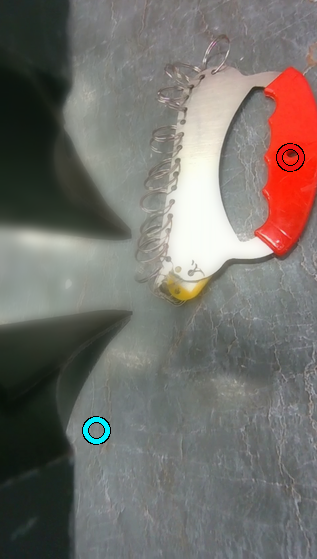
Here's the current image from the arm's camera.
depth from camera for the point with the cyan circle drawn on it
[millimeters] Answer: 180 mm
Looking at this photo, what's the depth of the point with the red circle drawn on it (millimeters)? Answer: 165 mm
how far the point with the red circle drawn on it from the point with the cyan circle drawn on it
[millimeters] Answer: 202 mm
